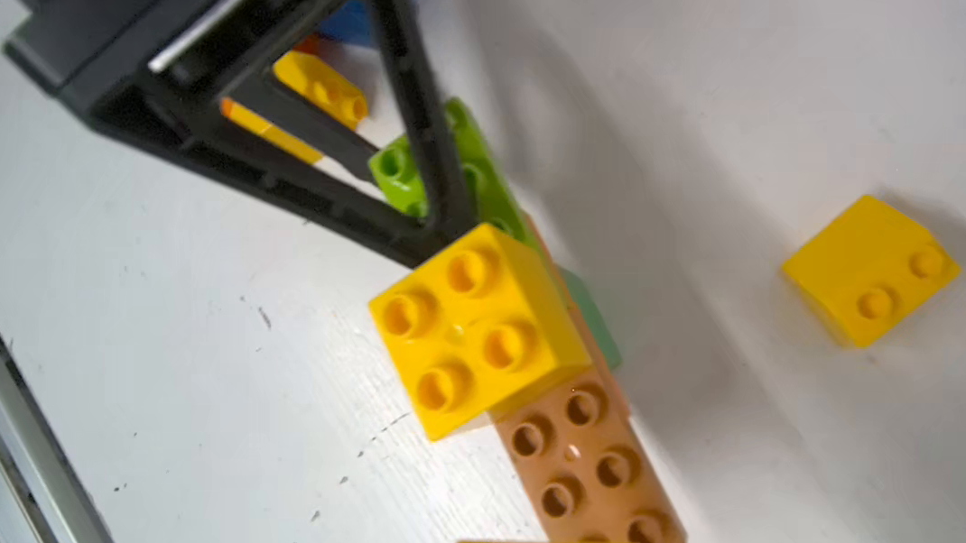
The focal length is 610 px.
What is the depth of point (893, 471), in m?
0.19
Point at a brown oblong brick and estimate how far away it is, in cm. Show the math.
Pixel: (586, 467)
Edges: (520, 478), (631, 426)
Apparent size = sqrt((631 - 520)^2 + (478 - 426)^2) = 123 px
Actual size ≈ 2.8 cm
Depth = focal length * actual size / apparent size = 610 * 2.8 / 123 = 13.9 cm
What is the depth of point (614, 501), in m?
0.13
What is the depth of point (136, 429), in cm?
26.5
